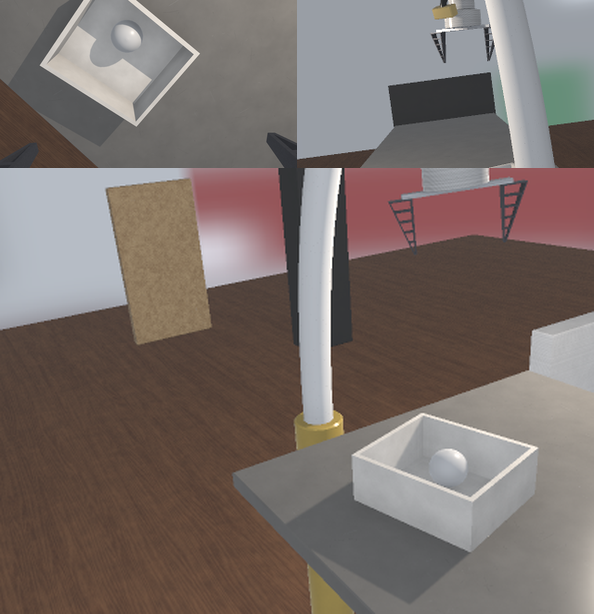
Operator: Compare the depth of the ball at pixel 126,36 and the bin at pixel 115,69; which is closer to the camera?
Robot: The ball
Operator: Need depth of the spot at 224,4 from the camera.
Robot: 43.9 centimetres
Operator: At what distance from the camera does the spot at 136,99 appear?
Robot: 49.1 centimetres
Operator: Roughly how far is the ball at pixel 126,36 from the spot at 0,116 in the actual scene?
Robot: 117.2 centimetres
